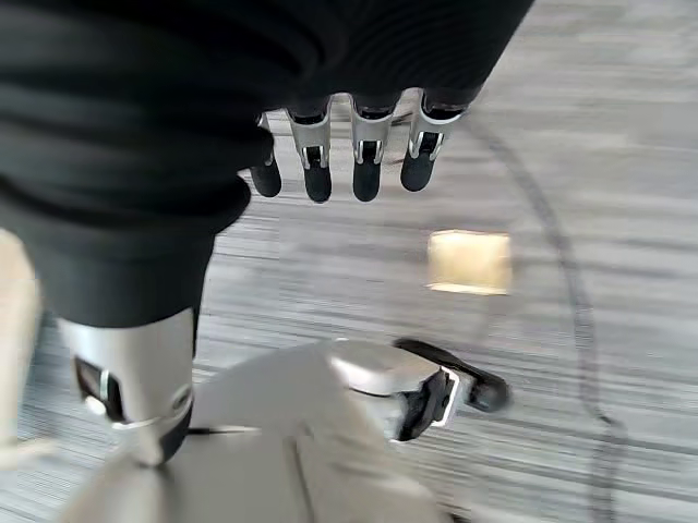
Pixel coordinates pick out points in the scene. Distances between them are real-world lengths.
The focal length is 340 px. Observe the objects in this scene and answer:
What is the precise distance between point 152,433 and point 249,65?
0.229 feet

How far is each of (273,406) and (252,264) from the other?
0.519 metres

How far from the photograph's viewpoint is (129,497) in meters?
0.091

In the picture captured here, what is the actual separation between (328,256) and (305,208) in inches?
4.02

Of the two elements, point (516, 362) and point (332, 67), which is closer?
point (332, 67)

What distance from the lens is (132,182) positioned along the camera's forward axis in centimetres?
4.6

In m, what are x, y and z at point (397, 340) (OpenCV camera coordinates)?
(0.110, 0.105, 0.578)

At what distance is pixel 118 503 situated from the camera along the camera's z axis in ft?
0.299

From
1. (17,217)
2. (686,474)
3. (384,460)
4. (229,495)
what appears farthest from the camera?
(686,474)

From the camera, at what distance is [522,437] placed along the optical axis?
53.3 centimetres

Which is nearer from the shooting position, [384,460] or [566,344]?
[384,460]

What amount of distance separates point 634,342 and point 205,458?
0.682 meters

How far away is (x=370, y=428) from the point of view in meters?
0.152

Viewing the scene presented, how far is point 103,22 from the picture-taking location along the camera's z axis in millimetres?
35

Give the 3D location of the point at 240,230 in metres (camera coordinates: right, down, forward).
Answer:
(-0.175, -0.091, 0.655)

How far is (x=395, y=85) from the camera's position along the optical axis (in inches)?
3.28

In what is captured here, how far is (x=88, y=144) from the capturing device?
1.67 inches

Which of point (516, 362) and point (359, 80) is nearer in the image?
point (359, 80)

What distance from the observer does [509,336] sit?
563 millimetres

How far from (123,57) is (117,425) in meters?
0.063

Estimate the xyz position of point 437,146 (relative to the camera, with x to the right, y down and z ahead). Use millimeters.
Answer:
(48, -60, 157)

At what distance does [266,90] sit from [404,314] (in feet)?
1.810

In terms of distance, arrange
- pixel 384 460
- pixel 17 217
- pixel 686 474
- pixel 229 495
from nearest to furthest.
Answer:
pixel 17 217 < pixel 229 495 < pixel 384 460 < pixel 686 474
